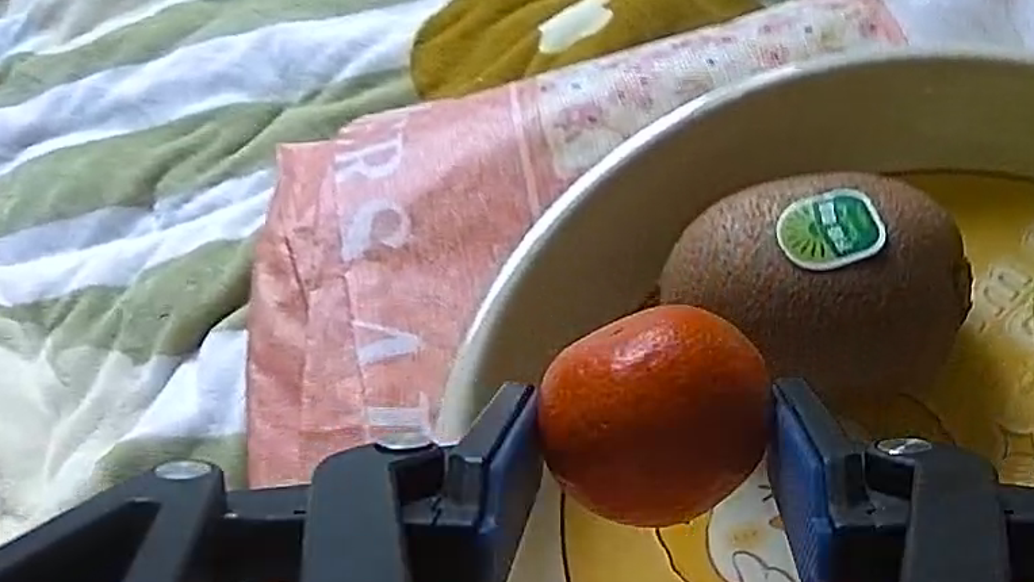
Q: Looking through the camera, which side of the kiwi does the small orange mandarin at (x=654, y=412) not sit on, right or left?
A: right
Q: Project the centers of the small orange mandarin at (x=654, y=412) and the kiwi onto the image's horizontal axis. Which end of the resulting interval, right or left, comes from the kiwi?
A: right
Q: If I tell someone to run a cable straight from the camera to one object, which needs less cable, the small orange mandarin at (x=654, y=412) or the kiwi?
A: the small orange mandarin
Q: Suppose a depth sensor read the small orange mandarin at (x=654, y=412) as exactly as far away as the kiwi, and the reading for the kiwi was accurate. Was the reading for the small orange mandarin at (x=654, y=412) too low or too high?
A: too high
